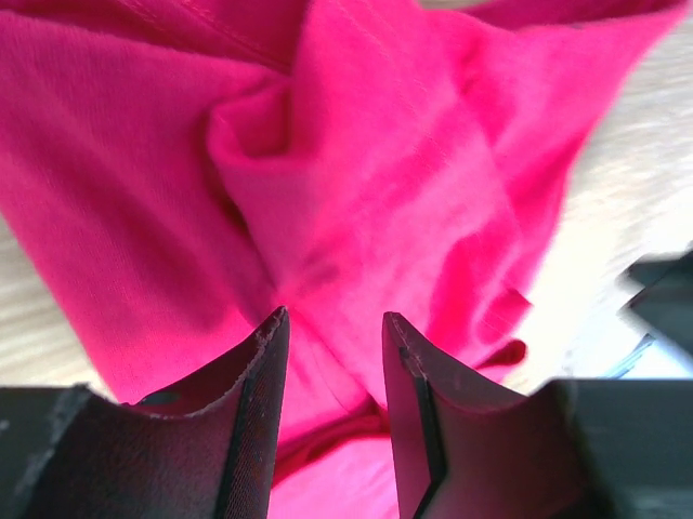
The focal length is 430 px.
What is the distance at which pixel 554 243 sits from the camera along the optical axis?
0.28m

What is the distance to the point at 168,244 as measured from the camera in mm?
117

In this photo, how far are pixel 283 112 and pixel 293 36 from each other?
20 mm

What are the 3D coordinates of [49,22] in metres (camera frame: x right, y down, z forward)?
(-0.055, -0.044, 0.078)

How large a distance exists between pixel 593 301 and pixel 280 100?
38.8cm

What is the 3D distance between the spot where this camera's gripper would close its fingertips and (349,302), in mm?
17

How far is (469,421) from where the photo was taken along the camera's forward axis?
0.05 meters

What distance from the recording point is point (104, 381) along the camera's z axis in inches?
5.29

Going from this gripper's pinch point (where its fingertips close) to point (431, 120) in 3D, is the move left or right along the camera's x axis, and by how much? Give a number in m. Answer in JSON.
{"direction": "right", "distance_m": 0.028}

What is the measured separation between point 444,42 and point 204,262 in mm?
91

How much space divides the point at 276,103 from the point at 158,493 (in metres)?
0.09

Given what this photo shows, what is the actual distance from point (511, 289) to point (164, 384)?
167mm

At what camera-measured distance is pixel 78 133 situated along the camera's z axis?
3.48 inches

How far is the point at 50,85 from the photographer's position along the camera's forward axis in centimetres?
8.1

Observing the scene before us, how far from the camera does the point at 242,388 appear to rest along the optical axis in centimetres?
7.8

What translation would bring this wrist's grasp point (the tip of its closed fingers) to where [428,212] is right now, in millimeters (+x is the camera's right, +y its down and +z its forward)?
(33, -36, 8)

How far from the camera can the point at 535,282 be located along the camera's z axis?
295 mm

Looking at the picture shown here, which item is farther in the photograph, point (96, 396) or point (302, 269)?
point (302, 269)

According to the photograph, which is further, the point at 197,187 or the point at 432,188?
the point at 432,188

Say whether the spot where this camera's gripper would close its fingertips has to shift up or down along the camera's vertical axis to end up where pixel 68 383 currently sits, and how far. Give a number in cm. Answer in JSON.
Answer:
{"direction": "down", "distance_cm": 2.1}

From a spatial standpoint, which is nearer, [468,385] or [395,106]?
[468,385]

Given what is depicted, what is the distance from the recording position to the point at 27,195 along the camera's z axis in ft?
0.30

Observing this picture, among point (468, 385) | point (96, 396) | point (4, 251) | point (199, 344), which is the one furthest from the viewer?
point (199, 344)

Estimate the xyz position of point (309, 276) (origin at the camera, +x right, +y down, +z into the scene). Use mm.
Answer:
(-13, 5, 148)

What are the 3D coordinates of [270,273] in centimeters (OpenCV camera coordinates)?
(-2.5, 0.4, 13.8)

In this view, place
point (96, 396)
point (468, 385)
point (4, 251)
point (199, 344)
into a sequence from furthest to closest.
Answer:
1. point (199, 344)
2. point (4, 251)
3. point (468, 385)
4. point (96, 396)
